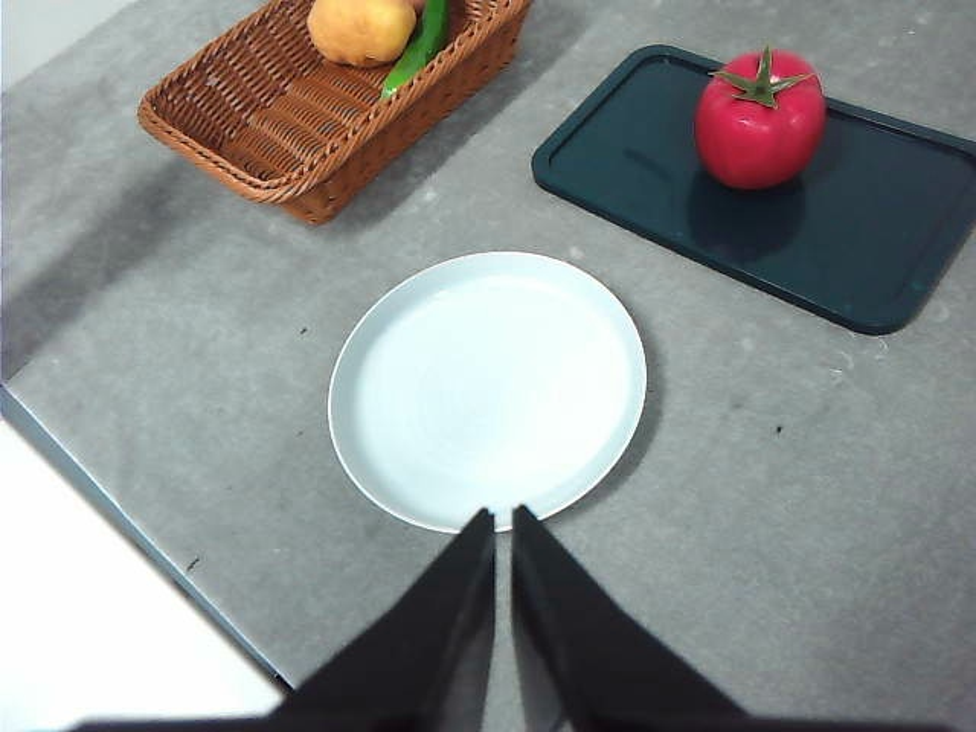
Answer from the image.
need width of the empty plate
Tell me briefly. The empty plate has a width of 18.5 cm.
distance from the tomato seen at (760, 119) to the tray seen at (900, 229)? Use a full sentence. The tomato and the tray sit about 10.8 cm from each other.
